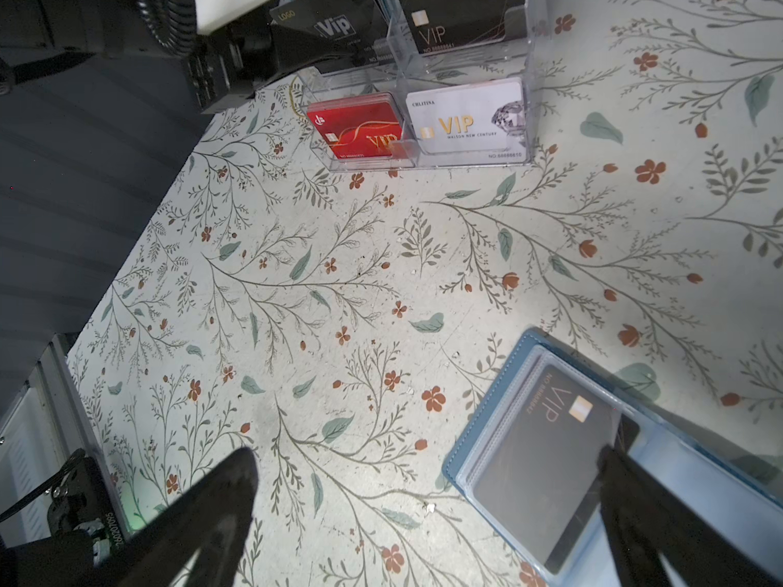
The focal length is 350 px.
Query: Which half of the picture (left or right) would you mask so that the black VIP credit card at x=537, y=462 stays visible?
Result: Left.
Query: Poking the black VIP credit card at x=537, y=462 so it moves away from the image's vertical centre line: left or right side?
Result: Left.
